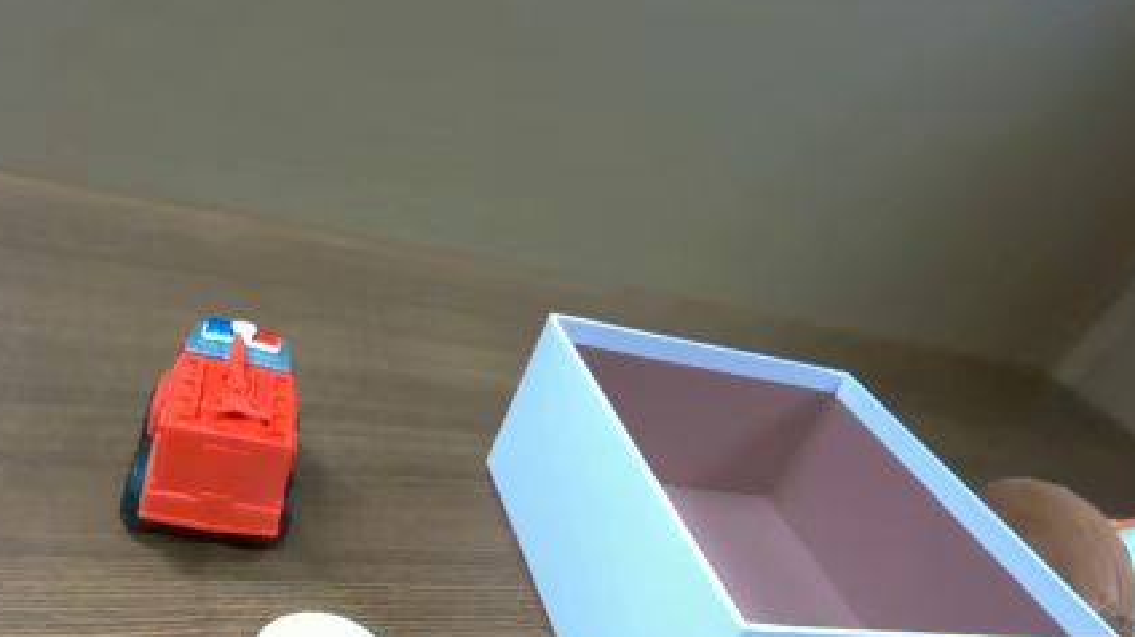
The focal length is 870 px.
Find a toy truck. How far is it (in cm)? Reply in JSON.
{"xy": [210, 488], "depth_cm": 30.7}
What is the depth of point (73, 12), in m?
0.505
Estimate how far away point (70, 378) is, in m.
0.398
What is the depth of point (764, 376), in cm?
45.9
